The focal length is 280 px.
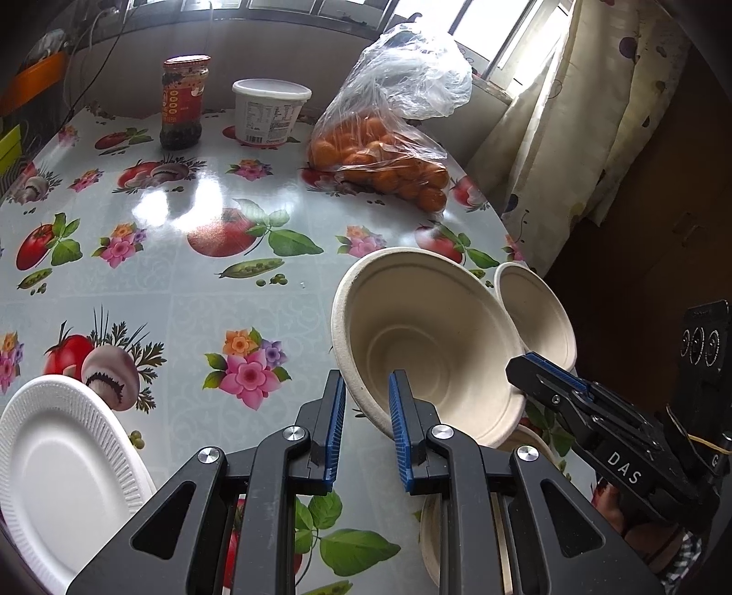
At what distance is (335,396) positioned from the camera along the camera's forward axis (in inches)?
3.96

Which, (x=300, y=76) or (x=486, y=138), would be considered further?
(x=486, y=138)

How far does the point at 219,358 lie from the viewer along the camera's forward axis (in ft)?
0.560

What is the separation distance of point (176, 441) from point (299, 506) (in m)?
0.085

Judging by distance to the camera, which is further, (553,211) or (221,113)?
(553,211)

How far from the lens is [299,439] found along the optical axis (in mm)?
76

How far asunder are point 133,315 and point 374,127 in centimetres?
34.6

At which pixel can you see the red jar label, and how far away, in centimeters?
(182, 102), 23.0 centimeters

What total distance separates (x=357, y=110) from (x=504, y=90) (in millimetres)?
577

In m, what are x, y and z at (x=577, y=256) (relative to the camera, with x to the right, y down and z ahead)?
(0.729, -0.175, 0.748)

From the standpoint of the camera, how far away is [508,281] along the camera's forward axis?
0.274 m

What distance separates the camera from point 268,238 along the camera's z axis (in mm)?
244

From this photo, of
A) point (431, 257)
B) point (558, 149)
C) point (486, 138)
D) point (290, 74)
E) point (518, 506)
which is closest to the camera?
point (518, 506)

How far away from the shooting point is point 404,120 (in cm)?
32.6

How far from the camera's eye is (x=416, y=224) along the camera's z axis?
34.3cm

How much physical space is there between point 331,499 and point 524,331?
10.70 inches

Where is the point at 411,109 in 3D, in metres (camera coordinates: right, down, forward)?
(0.059, -0.244, 0.281)

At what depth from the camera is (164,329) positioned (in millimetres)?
164
